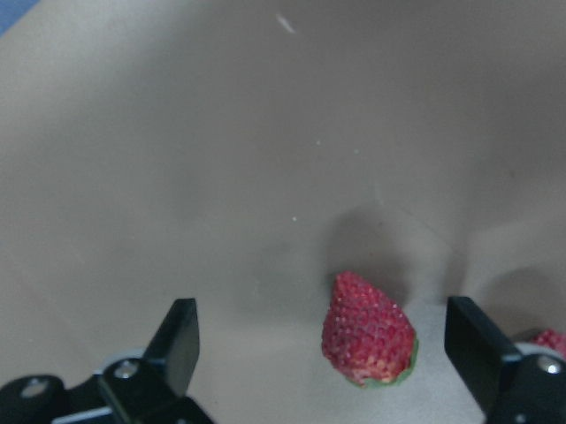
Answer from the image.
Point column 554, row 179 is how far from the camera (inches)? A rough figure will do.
5
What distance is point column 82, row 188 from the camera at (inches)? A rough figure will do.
6
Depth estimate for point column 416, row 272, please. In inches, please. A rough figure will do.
6
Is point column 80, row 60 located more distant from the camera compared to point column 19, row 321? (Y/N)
N
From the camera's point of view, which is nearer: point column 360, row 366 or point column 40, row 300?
point column 360, row 366
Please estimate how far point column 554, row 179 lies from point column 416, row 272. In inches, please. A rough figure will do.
2
